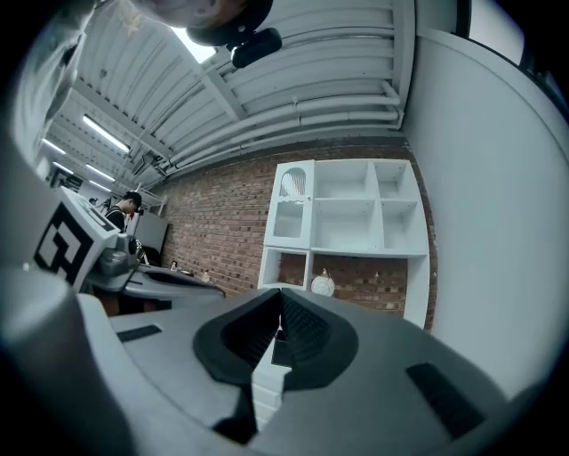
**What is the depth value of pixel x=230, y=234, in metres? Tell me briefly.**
The range from the camera to pixel x=230, y=234 is 1.392 metres.

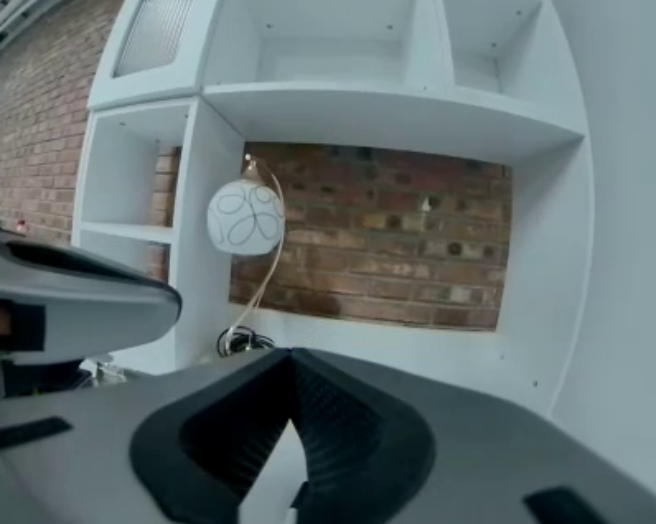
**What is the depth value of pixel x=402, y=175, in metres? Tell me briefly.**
The range from the camera to pixel x=402, y=175 is 0.621 metres.

